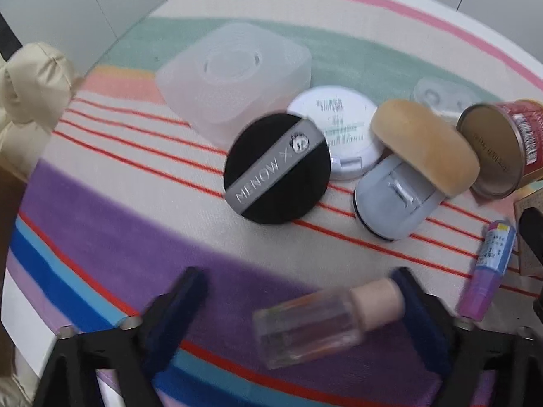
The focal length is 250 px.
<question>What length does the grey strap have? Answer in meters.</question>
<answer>0.054</answer>
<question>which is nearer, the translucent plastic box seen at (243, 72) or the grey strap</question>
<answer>grey strap</answer>
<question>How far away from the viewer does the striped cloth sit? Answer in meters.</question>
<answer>0.127</answer>
